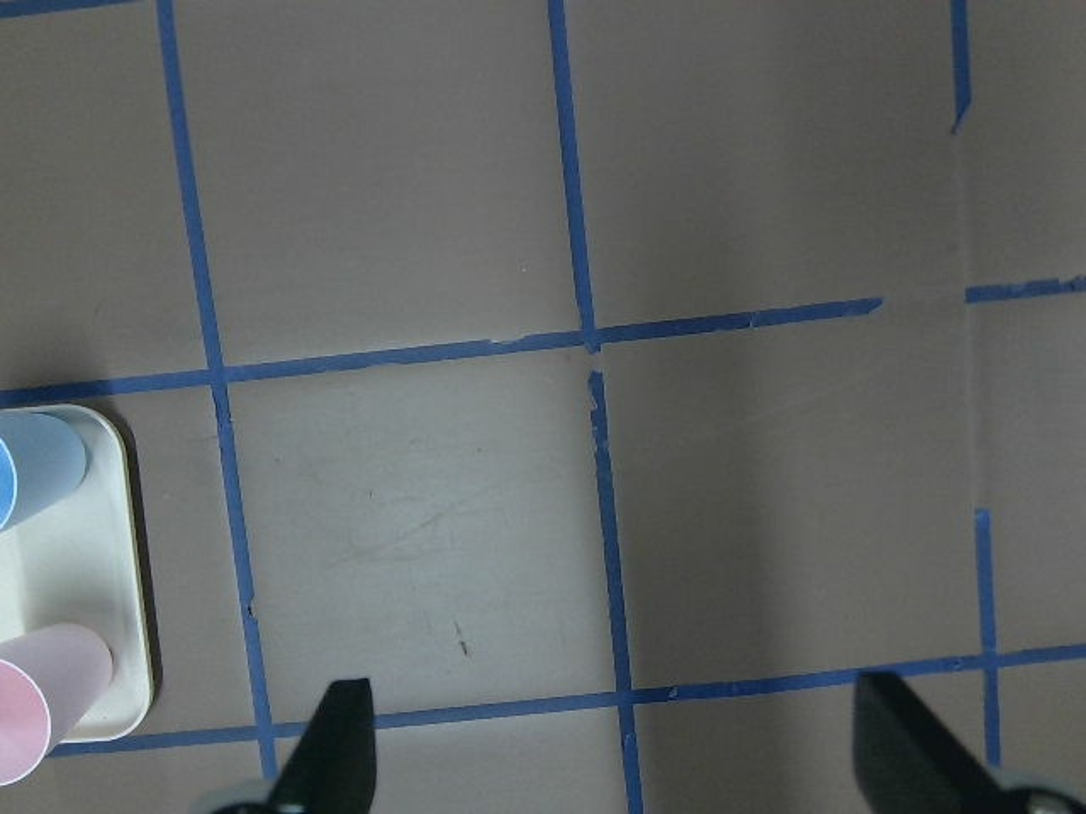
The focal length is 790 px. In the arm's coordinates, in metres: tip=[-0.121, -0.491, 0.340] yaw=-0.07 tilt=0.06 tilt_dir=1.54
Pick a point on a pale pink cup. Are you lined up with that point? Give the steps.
Pale pink cup: pixel (55, 669)
Spot straight below the gripper: (573, 470)
Error right in the image: about -0.305 m
Error up in the image: about -0.101 m
Image right, in the arm's axes = (cos(yaw), sin(yaw)) = (cos(-0.07), sin(-0.07)) = (0.998, -0.070)
Image up, in the arm's axes = (-sin(yaw), cos(yaw)) = (0.070, 0.998)
Move = error right * image right + error up * image up = -0.305 * (0.998, -0.070) + (-0.101) * (0.070, 0.998) = (-0.311, -0.079) m
New position = tip + move = (-0.121, -0.491) + (-0.311, -0.079) = (-0.432, -0.570) m
Distance to move = sqrt((-0.311)^2 + (-0.079)^2) = 0.321 m
Lined up (within 0.02 m)? 0.321 >= 0.02, so no
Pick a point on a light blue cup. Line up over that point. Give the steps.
Light blue cup: pixel (43, 453)
Spot straight below the gripper: (573, 470)
Error right in the image: about -0.308 m
Error up in the image: about 0.024 m
Image right, in the arm's axes = (cos(yaw), sin(yaw)) = (cos(-0.07), sin(-0.07)) = (0.998, -0.070)
Image up, in the arm's axes = (-sin(yaw), cos(yaw)) = (0.070, 0.998)
Move = error right * image right + error up * image up = -0.308 * (0.998, -0.070) + 0.024 * (0.070, 0.998) = (-0.306, 0.046) m
New position = tip + move = (-0.121, -0.491) + (-0.306, 0.046) = (-0.427, -0.445) m
Distance to move = sqrt((-0.306)^2 + 0.046^2) = 0.309 m
Lined up before the move (within 0.02 m)? 0.309 >= 0.02, so no
